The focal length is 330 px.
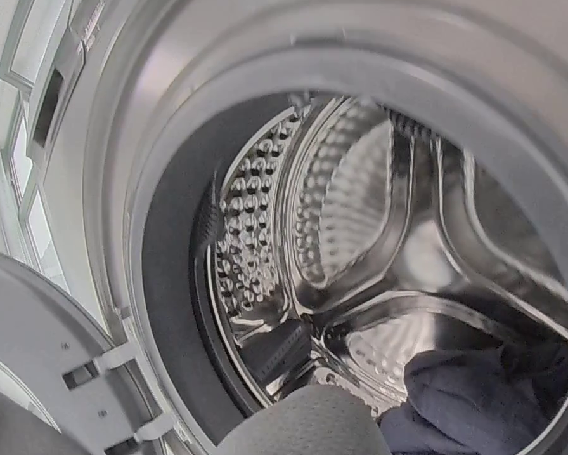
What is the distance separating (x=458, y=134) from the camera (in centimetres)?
9.1

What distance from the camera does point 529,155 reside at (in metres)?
0.079

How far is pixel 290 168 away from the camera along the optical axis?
495mm

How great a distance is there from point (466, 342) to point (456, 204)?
0.581 ft

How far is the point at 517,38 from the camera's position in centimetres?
8.0

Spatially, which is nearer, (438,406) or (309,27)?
(309,27)

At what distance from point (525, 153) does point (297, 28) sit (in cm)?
9.5

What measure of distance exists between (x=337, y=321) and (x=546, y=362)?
12.11 inches

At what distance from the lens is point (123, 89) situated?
0.211 m

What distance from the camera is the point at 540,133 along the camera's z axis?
0.252ft

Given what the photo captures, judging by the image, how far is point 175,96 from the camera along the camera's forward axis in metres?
0.182

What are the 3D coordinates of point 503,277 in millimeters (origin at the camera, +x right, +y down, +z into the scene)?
(246, 47, 320)

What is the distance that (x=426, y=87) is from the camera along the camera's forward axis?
9.5 cm

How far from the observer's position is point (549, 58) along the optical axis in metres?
0.075

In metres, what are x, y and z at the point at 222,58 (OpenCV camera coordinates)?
(-0.030, -0.080, 0.154)

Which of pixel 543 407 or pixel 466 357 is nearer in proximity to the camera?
pixel 543 407

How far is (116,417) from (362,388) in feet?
1.204

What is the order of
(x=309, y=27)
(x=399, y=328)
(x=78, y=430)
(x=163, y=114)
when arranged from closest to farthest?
(x=309, y=27) < (x=163, y=114) < (x=78, y=430) < (x=399, y=328)

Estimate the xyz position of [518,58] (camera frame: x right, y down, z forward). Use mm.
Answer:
(65, -54, 80)

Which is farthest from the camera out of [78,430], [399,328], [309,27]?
[399,328]

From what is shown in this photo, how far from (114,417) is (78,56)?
293 mm

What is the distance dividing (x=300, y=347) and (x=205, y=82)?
0.416 metres

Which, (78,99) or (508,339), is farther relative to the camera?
(508,339)
